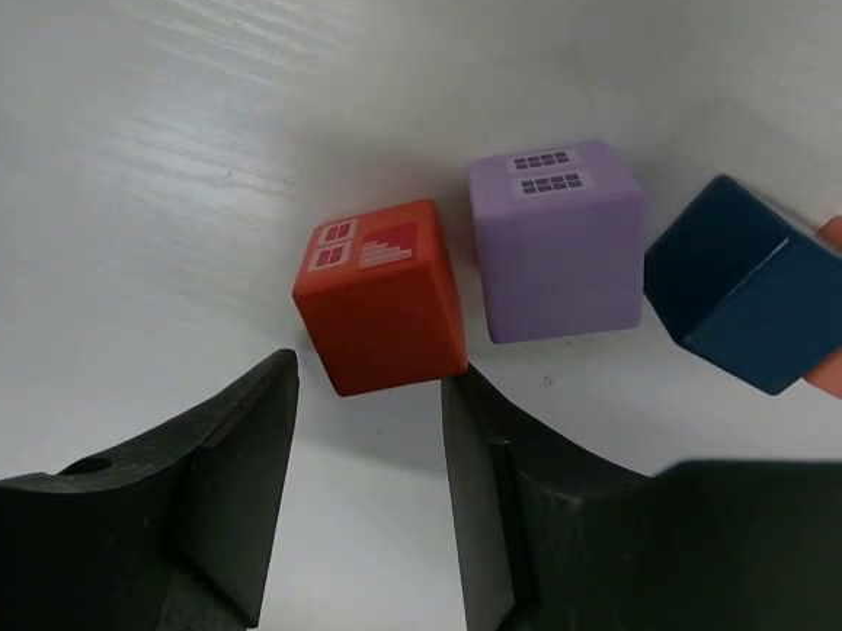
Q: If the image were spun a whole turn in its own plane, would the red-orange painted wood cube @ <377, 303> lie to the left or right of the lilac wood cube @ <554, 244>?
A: left
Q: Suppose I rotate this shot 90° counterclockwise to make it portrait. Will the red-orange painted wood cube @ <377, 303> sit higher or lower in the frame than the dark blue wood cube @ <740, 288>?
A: lower
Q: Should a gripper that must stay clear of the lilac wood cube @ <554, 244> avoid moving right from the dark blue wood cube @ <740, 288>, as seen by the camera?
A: no
